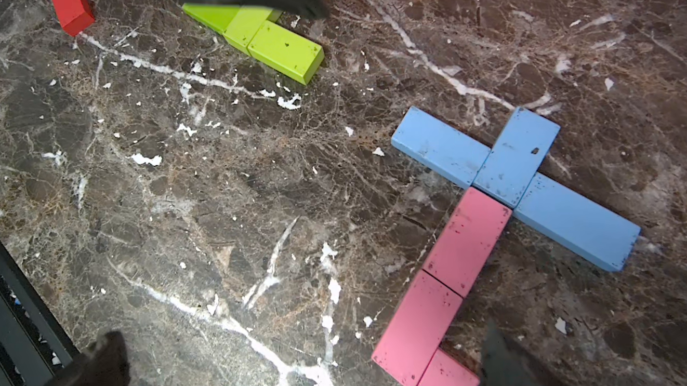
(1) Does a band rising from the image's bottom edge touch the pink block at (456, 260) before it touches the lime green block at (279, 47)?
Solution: Yes
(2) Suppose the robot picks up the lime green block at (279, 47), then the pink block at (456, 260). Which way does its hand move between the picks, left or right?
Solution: Right
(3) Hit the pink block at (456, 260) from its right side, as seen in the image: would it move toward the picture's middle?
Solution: Yes
